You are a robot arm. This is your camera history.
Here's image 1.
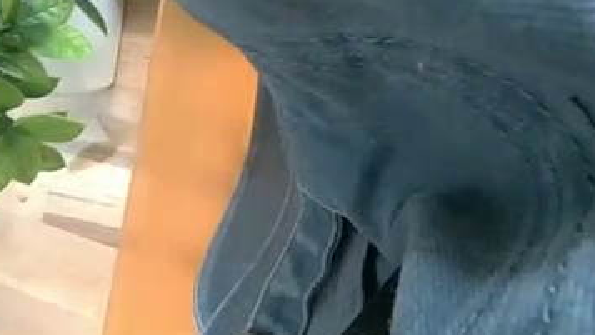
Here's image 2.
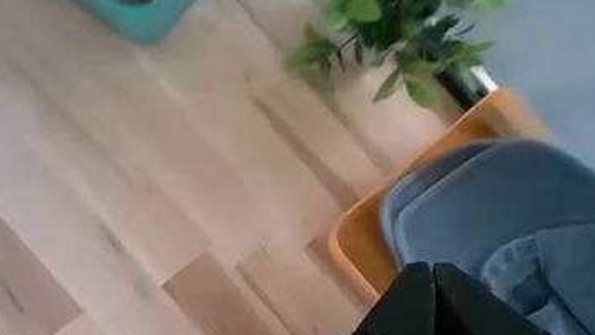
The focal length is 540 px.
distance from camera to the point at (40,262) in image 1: 0.341 metres.
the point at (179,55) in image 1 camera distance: 0.225 metres.
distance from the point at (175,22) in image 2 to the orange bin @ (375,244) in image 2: 0.227 metres.
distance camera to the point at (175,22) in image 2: 0.438 metres.
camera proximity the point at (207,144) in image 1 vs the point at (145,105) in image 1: The point at (145,105) in image 1.
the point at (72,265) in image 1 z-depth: 0.331 metres.
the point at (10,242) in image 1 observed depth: 0.352 metres.
